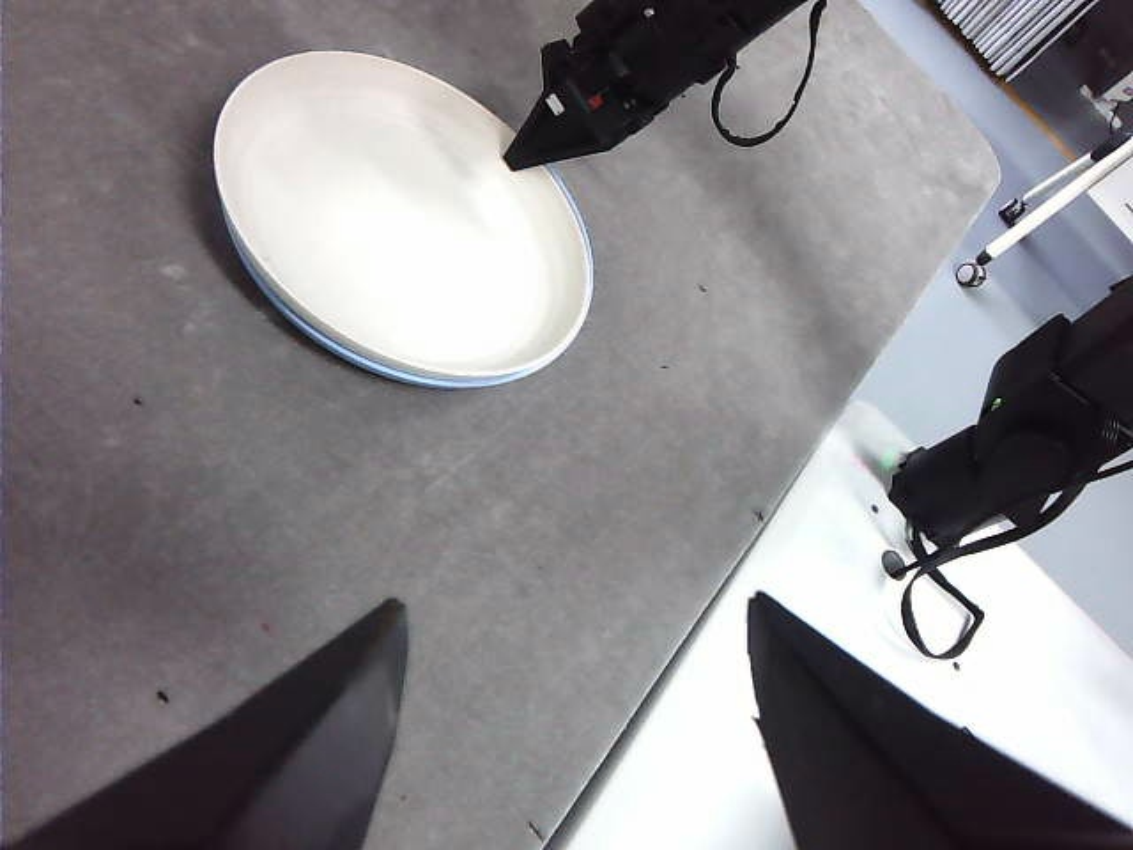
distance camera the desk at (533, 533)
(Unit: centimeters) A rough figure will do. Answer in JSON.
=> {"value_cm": 40}
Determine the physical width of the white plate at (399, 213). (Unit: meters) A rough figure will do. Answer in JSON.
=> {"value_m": 0.21}
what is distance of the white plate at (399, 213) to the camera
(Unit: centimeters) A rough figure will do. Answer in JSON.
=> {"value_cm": 45}
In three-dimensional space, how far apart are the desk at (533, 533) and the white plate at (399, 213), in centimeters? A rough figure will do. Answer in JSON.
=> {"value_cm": 19}
